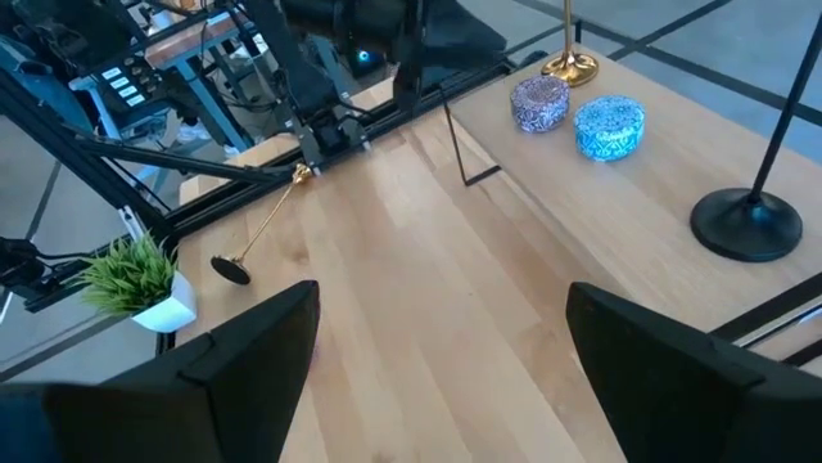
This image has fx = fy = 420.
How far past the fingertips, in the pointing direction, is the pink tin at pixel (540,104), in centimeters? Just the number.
35.7
